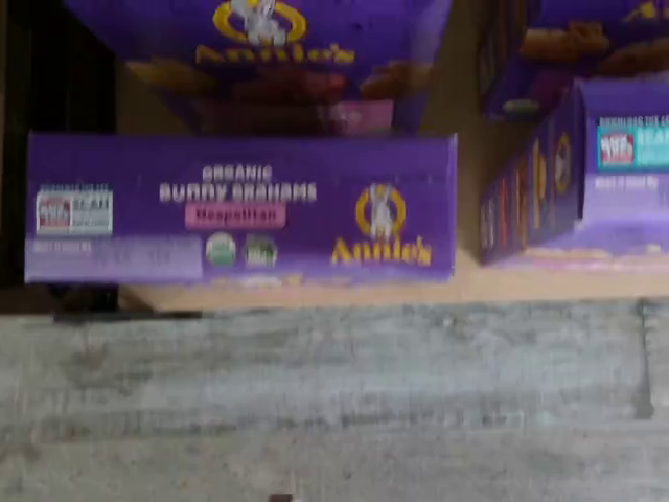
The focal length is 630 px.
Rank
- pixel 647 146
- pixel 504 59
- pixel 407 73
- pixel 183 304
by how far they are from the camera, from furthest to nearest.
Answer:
pixel 183 304, pixel 504 59, pixel 407 73, pixel 647 146

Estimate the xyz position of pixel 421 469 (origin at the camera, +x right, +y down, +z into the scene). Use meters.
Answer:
(0.056, 0.147, 0.451)

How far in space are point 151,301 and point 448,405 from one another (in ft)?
0.720

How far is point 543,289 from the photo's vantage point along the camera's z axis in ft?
1.285

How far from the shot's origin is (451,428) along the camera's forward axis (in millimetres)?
452

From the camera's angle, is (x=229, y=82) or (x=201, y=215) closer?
(x=201, y=215)

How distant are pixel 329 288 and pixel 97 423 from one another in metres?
0.219

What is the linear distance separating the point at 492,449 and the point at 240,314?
8.14 inches

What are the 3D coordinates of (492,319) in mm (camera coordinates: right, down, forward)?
(109, 42, 459)

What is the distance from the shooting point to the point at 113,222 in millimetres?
199

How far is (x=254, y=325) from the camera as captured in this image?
0.472m

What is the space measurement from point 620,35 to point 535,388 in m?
0.256

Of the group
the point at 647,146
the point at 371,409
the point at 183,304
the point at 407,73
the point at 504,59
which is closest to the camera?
the point at 647,146

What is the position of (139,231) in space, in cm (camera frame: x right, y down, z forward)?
(-6.4, -1.0, 19.9)

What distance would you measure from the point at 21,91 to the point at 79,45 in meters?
0.042

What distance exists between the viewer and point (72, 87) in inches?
14.14

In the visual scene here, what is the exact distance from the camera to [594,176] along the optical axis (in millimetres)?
194

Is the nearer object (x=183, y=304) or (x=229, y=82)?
(x=229, y=82)

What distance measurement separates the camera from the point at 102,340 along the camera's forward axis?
479mm

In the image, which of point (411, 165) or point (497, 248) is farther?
point (497, 248)

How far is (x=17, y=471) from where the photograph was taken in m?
0.473

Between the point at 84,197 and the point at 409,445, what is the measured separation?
12.67 inches

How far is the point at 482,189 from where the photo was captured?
39.7 cm
